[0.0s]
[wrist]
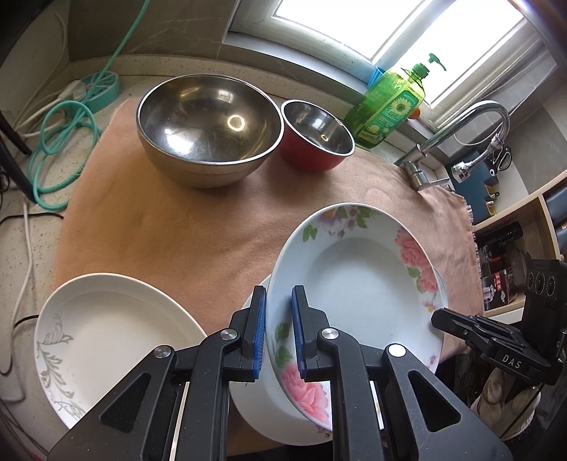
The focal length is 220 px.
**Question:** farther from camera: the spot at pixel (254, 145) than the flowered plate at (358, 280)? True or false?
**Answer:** true

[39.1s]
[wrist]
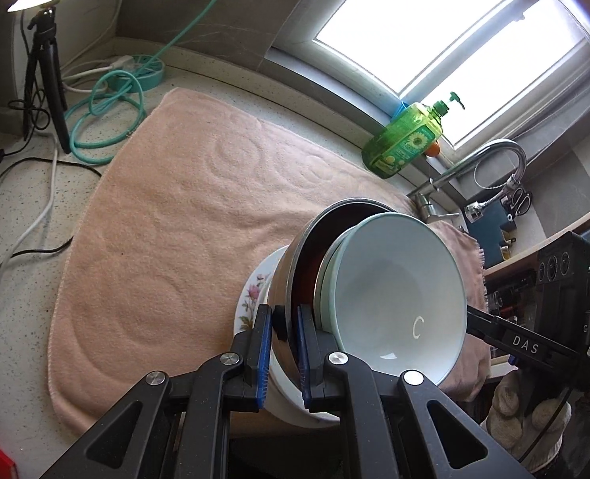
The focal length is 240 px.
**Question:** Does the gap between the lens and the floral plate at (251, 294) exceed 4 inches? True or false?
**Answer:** true

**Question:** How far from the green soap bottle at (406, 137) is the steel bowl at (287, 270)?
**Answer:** approximately 18.8 inches

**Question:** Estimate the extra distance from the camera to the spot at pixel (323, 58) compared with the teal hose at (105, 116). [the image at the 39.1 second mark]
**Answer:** approximately 8.8 inches

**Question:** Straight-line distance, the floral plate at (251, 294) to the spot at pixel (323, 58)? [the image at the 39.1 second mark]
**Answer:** approximately 22.7 inches

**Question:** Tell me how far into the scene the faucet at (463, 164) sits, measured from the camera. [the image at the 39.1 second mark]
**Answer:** approximately 16.5 inches

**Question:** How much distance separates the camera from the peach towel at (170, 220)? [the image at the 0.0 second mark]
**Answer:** approximately 7.5 inches

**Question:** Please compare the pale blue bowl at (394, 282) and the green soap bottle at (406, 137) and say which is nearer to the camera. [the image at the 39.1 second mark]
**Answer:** the pale blue bowl

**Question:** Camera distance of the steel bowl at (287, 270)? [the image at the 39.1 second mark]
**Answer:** approximately 4.6 inches

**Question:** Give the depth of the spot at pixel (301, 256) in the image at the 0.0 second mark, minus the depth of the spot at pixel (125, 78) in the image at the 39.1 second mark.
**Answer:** -5.1 inches

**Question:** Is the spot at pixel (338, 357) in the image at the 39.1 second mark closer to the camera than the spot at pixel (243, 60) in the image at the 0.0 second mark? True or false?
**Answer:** true

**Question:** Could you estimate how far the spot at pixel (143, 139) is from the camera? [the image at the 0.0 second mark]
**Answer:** approximately 5.3 inches

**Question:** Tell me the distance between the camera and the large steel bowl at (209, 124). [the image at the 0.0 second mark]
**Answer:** approximately 8.1 inches

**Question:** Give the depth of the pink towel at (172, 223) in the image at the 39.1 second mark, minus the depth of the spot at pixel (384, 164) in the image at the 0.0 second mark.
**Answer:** -6.7 inches

